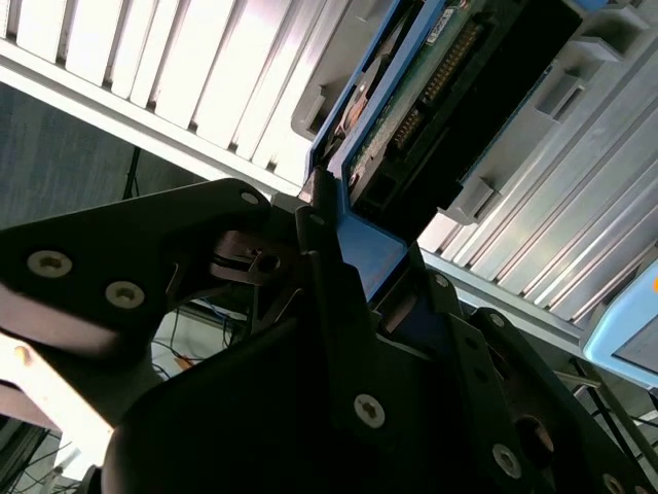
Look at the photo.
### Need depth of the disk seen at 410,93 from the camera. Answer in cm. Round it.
13

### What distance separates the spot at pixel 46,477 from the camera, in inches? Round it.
70

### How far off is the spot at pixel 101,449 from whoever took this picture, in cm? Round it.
6

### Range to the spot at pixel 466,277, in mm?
451

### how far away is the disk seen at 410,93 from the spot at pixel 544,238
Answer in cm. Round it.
37

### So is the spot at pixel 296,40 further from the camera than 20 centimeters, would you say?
Yes.

